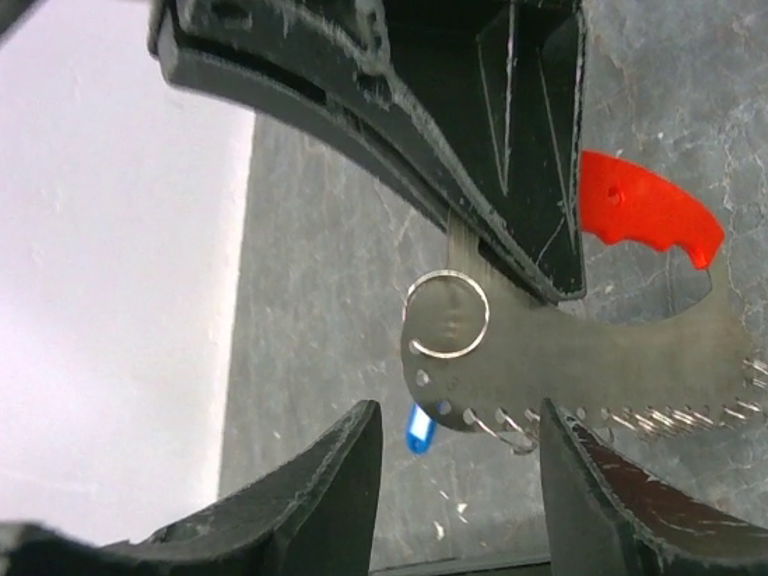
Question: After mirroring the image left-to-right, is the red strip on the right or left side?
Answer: left

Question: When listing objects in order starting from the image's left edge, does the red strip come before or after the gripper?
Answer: after

